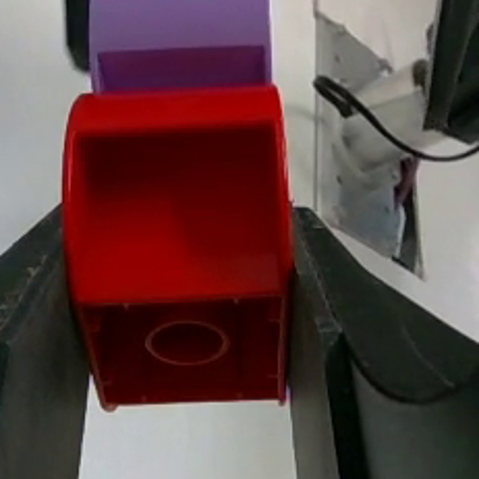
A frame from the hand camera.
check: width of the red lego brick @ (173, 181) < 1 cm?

No.

